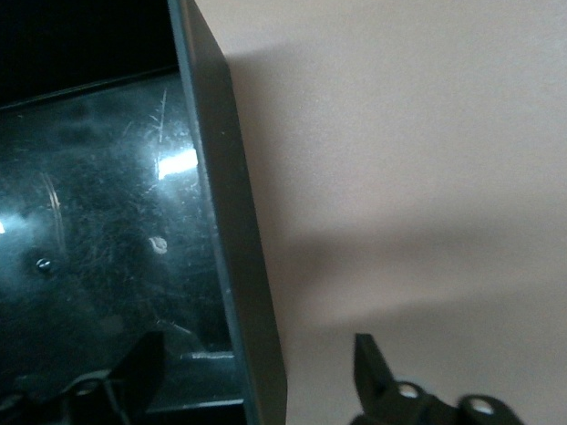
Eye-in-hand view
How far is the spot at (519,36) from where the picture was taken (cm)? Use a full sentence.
Along the camera's viewing axis, the spot at (519,36) is 19.8 centimeters out.

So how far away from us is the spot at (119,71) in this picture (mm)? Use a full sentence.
The spot at (119,71) sits 215 millimeters from the camera.

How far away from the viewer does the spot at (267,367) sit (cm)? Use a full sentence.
Relative to the camera, the spot at (267,367) sits at a depth of 15.7 centimeters.

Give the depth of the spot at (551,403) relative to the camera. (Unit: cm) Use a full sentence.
Looking through the camera, the spot at (551,403) is about 20.5 centimeters away.

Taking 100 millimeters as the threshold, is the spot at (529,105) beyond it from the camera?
yep

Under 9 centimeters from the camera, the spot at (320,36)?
nope

